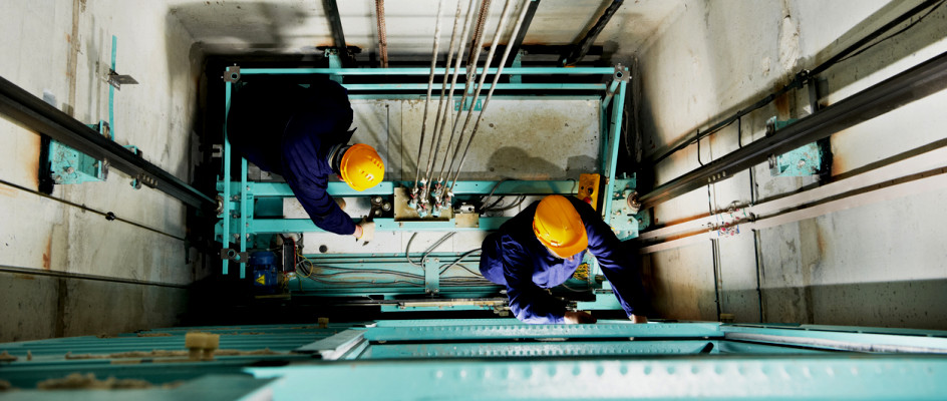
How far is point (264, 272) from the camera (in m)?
3.900
